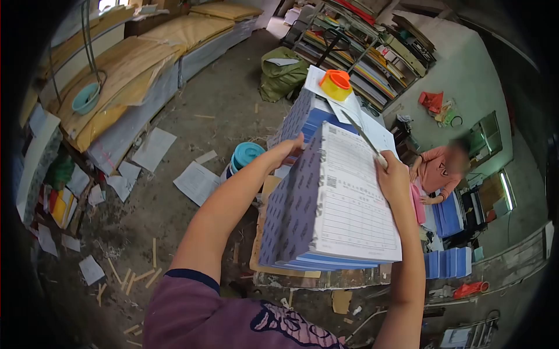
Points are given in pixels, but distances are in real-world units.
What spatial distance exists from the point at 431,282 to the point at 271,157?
1599mm

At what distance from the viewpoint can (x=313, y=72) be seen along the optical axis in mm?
584

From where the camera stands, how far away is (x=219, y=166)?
1.484 metres

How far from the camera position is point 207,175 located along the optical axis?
137.1 cm

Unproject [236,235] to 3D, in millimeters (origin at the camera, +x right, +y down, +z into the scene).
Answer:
(-388, 438, 1298)

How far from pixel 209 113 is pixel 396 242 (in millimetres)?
2003

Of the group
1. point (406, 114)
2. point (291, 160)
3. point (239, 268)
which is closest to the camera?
point (291, 160)

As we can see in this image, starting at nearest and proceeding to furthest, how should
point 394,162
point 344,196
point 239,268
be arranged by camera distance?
1. point 344,196
2. point 394,162
3. point 239,268

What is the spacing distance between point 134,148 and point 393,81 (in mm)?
3479

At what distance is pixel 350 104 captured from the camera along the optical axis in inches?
21.91

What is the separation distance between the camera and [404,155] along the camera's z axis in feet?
7.023

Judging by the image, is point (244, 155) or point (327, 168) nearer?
point (327, 168)

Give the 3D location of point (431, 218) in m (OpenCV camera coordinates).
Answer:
(1.301, 0.360, 1.188)

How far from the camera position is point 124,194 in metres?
1.003

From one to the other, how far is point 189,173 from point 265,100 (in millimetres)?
1319

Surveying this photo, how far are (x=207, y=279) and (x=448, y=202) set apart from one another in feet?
6.058

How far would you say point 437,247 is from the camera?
3.472 feet

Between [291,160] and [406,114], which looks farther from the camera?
[406,114]

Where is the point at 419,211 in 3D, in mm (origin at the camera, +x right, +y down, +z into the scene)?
(982, 240, 1035)

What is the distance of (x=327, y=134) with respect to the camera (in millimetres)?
349

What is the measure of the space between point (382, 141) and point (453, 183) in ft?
3.116

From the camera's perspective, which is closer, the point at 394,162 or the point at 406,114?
the point at 394,162

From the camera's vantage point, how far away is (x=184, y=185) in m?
1.255
